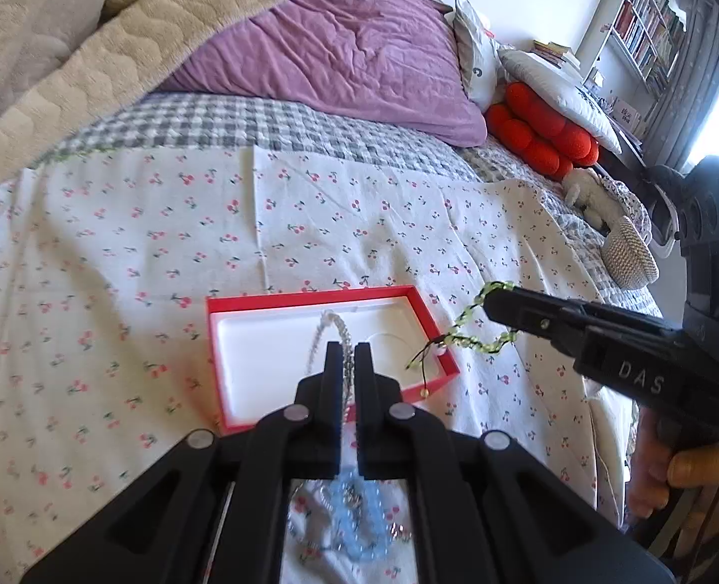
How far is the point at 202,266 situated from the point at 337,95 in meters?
0.452

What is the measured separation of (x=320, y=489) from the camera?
0.190m

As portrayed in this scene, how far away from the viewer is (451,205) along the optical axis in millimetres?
448

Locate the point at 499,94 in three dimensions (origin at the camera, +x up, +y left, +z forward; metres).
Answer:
(0.639, -0.470, 0.785)

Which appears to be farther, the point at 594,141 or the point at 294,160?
the point at 594,141

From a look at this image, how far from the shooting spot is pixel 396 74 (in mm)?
545

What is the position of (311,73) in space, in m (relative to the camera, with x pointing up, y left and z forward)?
(0.412, 0.088, 0.473)

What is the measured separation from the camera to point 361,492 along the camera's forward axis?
7.88 inches

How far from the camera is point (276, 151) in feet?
1.125

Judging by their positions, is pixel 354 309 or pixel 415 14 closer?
pixel 354 309

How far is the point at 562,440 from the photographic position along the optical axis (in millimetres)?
277

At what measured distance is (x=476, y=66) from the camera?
0.624 meters

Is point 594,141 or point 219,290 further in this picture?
point 594,141

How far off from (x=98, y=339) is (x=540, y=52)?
1.602m

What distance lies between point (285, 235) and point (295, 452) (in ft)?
0.921

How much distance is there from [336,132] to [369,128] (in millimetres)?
103

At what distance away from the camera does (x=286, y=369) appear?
8.15 inches
